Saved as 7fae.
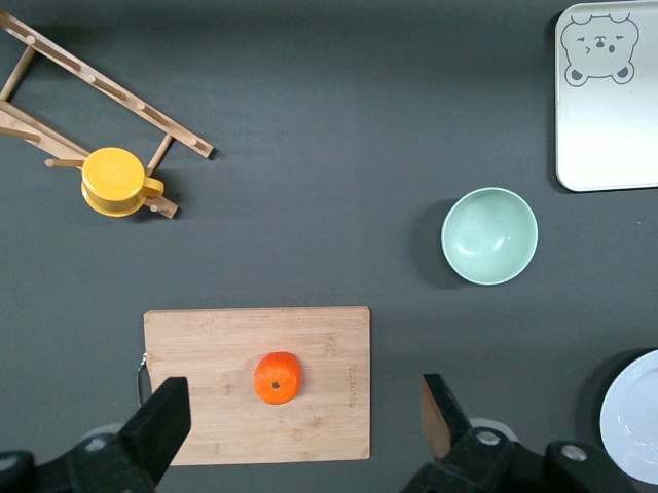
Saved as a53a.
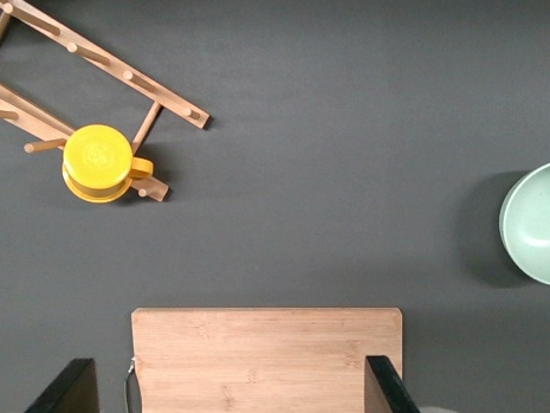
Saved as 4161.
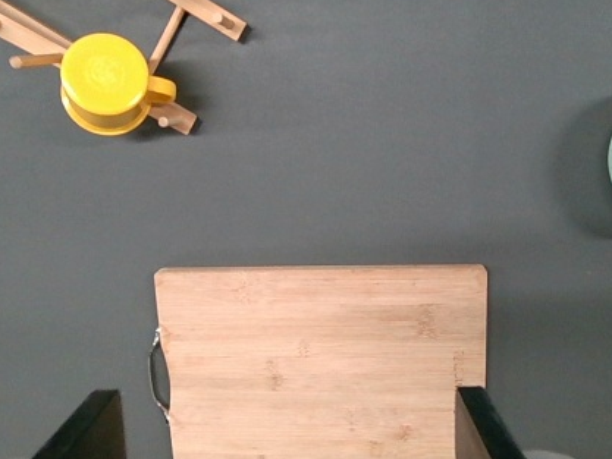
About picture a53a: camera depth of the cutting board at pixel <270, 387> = 0.561 meters
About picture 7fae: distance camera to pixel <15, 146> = 0.560 meters
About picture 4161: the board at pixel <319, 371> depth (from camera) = 0.584 meters
